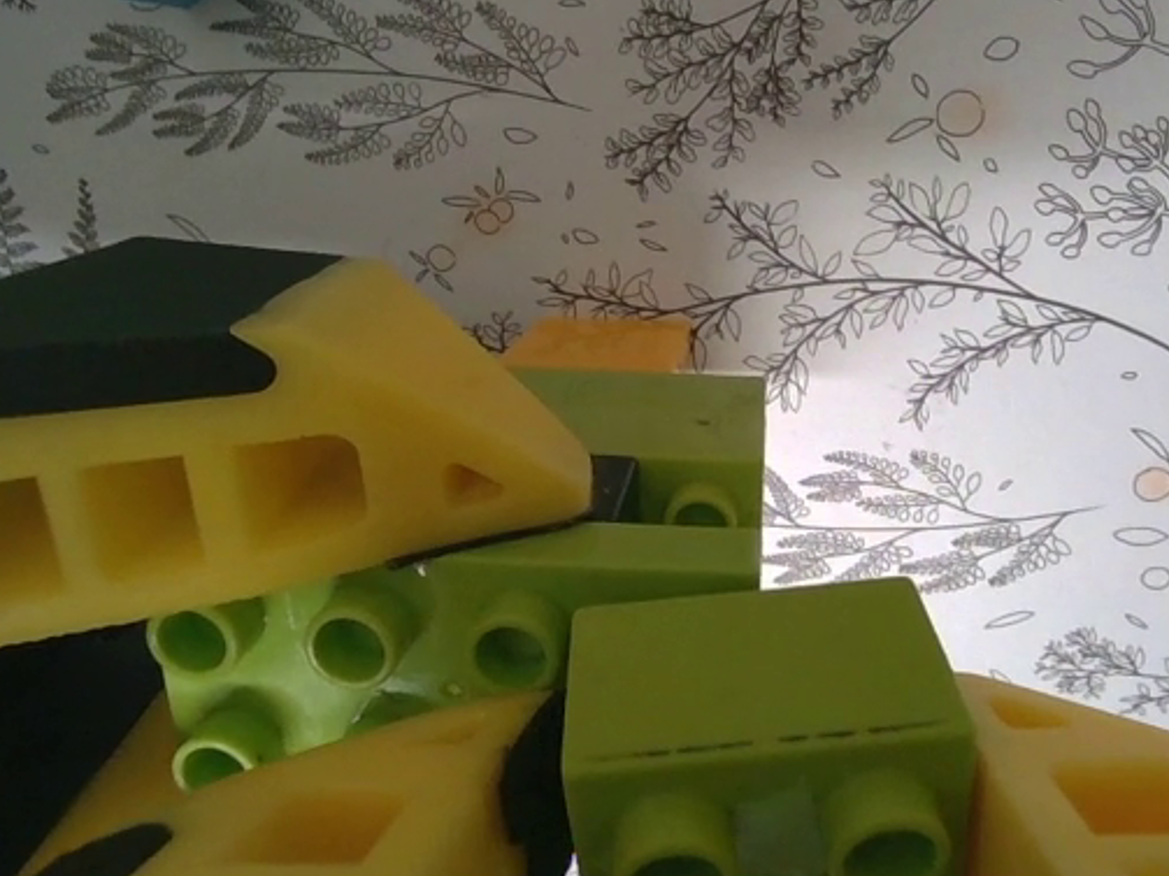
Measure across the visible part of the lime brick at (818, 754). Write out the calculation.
Physical size ≈ 3.3 cm
Endpoints: (563, 754), (979, 754)
Apparent size = 979 - 563 = 416 px
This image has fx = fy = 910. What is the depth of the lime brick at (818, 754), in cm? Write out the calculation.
Depth = focal length · physical size / apparent size = 910 · 3.3 / 416 = 7.2 cm
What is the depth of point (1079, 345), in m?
0.187
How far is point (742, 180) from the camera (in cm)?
18.1
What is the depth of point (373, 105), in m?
0.181
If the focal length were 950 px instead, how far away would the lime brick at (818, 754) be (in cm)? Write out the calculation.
Depth = focal length · physical size / apparent size = 950 · 3.3 / 416 = 7.5 cm
